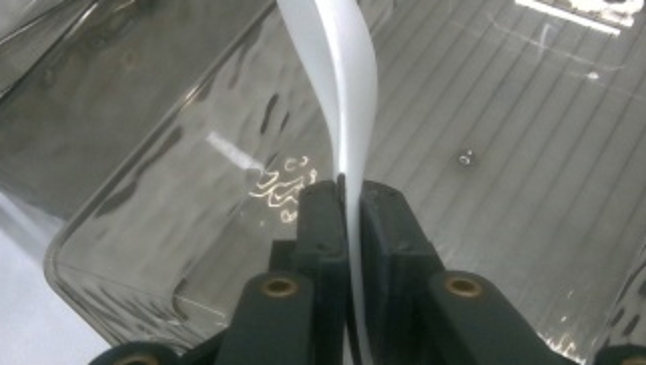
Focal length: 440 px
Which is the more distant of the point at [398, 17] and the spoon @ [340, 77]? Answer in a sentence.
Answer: Between the point at [398, 17] and the spoon @ [340, 77], the greater distance from the camera belongs to the point at [398, 17].
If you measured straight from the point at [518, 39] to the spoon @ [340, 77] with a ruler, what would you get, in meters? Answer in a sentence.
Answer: The Euclidean distance from the point at [518, 39] to the spoon @ [340, 77] measures 0.16 meters.
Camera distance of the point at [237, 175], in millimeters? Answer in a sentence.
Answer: Looking through the camera, the point at [237, 175] is about 188 millimeters away.
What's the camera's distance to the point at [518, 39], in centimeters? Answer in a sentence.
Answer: From the lens, the point at [518, 39] is about 22 centimeters away.
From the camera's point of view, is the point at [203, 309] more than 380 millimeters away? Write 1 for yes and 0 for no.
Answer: 0
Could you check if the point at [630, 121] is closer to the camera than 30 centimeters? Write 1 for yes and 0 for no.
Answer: 1
